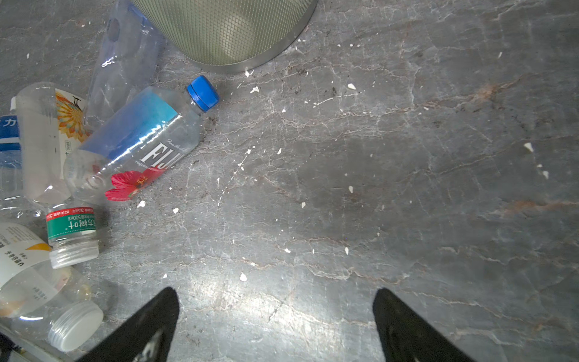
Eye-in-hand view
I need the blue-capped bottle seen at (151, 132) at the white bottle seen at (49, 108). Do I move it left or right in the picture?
left
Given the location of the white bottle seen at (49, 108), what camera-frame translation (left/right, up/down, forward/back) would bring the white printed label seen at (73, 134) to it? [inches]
0.8 left, then 1.1 up, then 0.3 back
